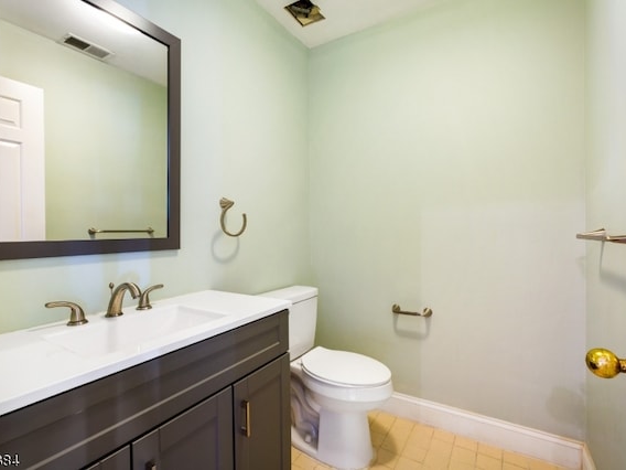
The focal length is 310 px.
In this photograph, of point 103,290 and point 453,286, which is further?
point 453,286

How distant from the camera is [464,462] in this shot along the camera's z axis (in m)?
1.57

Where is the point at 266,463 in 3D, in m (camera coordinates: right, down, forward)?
(-0.17, 0.85, 1.16)

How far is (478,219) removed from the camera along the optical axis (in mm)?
1715

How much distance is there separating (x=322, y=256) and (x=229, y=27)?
1456mm

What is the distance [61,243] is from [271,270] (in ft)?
3.56

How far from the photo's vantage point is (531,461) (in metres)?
1.59

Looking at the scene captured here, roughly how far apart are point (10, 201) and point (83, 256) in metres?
0.26

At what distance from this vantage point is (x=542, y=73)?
1561mm

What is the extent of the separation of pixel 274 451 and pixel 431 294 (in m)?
1.16

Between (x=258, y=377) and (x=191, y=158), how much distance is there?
1.00 metres

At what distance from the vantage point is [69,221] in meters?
1.08

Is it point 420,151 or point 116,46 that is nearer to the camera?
point 116,46

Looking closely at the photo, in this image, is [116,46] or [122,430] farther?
[116,46]

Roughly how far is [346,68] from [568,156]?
1368 mm

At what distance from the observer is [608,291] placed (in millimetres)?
1155

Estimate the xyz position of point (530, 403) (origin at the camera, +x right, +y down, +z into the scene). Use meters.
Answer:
(1.12, 0.86, 1.62)

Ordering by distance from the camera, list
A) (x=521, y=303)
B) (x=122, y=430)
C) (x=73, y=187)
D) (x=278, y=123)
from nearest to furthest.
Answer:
1. (x=122, y=430)
2. (x=73, y=187)
3. (x=521, y=303)
4. (x=278, y=123)

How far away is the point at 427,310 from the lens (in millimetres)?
1845

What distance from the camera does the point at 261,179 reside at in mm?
1854

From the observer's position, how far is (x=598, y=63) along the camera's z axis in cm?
126

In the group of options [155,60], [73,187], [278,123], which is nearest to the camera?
[73,187]

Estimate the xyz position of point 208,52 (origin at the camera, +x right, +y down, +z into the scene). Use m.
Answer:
(-0.51, -0.89, 1.53)
